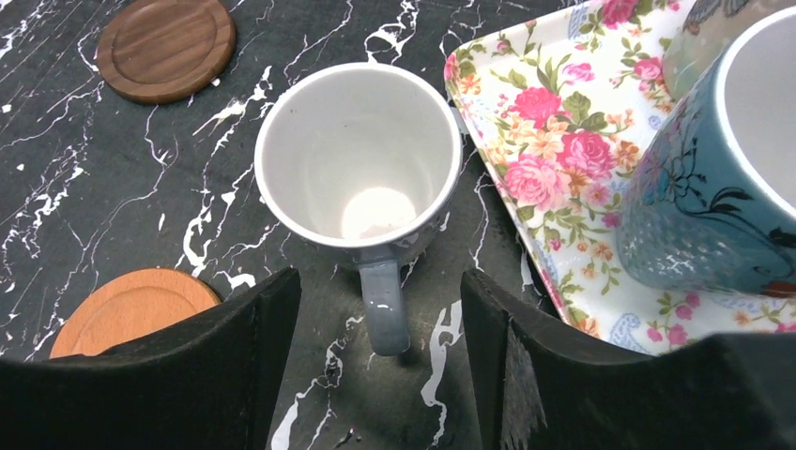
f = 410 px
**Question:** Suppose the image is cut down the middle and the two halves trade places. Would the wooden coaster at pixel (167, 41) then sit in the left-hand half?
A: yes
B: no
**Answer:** B: no

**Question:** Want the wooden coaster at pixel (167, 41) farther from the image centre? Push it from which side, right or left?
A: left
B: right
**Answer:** B: right

